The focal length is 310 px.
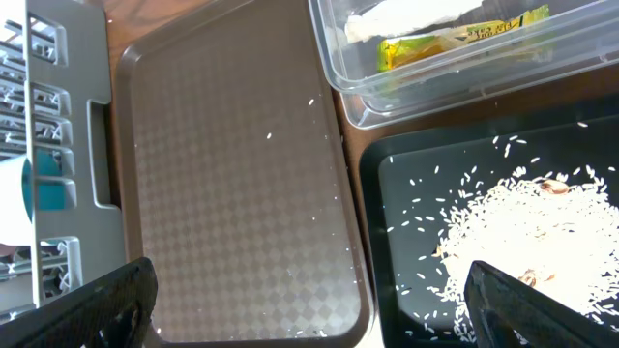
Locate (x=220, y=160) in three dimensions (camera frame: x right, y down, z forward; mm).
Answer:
(-101, -14, 366)

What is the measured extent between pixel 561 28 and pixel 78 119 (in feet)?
1.636

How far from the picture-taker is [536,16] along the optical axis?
24.0cm

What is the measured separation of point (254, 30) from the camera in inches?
14.31

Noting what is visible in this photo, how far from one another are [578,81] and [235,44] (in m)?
0.334

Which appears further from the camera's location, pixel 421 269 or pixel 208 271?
pixel 208 271

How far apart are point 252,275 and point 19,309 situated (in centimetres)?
32.5

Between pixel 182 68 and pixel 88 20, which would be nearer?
pixel 182 68

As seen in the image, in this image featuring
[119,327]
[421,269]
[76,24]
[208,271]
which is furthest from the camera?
[76,24]

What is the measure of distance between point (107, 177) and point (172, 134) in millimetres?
119

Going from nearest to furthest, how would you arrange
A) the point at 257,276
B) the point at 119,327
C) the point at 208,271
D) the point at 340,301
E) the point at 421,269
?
1. the point at 119,327
2. the point at 421,269
3. the point at 340,301
4. the point at 257,276
5. the point at 208,271

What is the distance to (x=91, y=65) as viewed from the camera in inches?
17.26

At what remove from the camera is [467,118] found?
27.0 cm

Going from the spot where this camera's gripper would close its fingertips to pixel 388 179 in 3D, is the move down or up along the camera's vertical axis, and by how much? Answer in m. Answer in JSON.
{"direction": "up", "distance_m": 0.029}

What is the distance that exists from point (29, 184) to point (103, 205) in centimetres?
8.0

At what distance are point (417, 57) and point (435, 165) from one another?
0.096 meters

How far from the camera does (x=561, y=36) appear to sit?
7.45 inches

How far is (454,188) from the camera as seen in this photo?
26.9cm

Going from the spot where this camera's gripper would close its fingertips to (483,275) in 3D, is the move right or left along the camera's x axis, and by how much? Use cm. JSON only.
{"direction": "right", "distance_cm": 4.8}

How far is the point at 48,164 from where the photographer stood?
36.5 cm

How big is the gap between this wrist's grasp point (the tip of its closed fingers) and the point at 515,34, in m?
0.192

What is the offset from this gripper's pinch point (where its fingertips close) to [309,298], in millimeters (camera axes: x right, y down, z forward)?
(3, 90, 216)

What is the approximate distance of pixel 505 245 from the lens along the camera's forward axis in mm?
250

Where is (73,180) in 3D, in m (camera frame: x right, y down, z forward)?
(-0.285, 0.009, 0.379)

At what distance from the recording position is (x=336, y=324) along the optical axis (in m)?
0.298

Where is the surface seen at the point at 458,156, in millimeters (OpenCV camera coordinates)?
(131, -14, 270)

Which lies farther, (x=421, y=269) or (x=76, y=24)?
(x=76, y=24)
